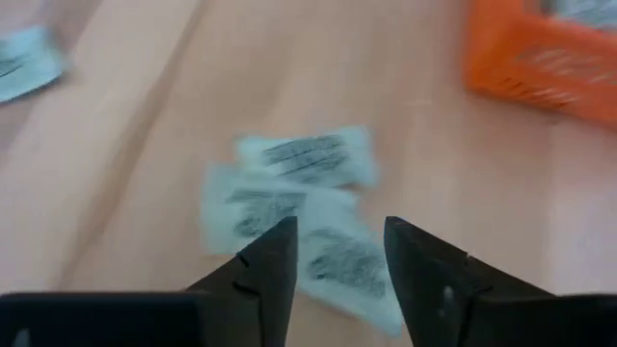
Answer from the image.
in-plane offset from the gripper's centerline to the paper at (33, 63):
13.1 cm left and 5.4 cm up
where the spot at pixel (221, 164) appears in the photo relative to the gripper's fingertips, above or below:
above
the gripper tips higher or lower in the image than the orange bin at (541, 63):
lower
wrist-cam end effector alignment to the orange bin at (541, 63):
8.2 cm right and 5.4 cm up
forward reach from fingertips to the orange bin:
3.7 cm
